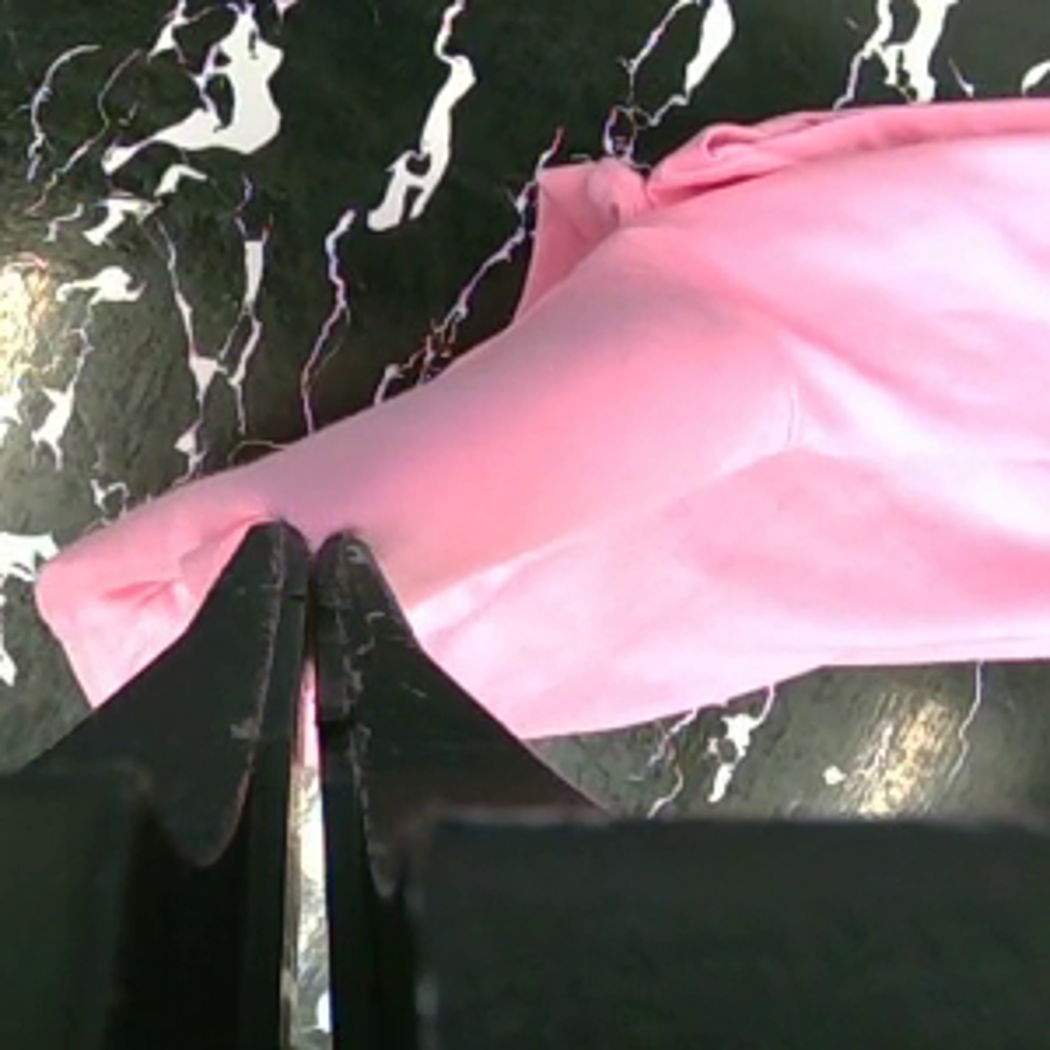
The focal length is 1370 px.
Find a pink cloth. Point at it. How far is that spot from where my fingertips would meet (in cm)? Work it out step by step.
Where the fingertips would meet: at (316, 575), depth ≈ 14.9 cm
Pink cloth: at (1034, 376), depth ≈ 35.2 cm
Ahead = object depth - fingertip depth = 35.2 - 14.9 = 20.3 cm
Right of the fingertips ≈ 18.3 cm
Down from the fingertips ≈ -2.5 cm
Distance = √(ahead² + right² + down²) = √(20.3² + 18.3² + (-2.5)²) = 27.4 cm
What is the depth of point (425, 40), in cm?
37.1
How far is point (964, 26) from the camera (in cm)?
37.7
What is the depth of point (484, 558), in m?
0.297
